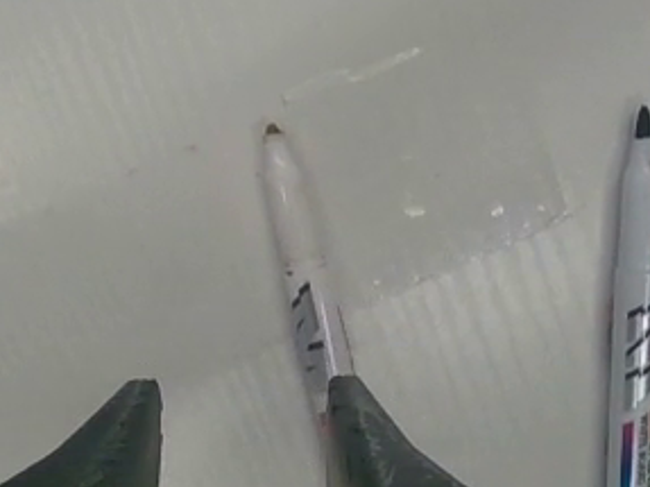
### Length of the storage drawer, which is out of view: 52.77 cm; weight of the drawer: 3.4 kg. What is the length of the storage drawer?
52.77 cm

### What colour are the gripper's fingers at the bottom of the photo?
The gripper's fingers are dark grey to black.

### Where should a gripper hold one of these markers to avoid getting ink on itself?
By the barrel, away from the tip

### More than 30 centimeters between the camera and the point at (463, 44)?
no

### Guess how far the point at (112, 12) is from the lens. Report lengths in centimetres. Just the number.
17.6

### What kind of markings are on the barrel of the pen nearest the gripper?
Short dark slanted strokes

